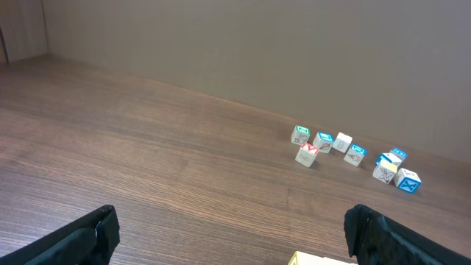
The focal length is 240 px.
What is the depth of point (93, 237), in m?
0.079
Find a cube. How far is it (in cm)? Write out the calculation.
Pixel: (408, 182)
Edge pixels: (403, 189), (411, 171)
Size in pixels = sqrt((411 - 403)^2 + (189 - 171)^2) = 20 px
Actual size ≈ 3.8 cm
Distance = focal length * actual size / size in pixels = 240 * 3.8 / 20 = 45.6 cm
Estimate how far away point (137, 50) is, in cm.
58.6
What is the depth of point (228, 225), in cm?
29.3
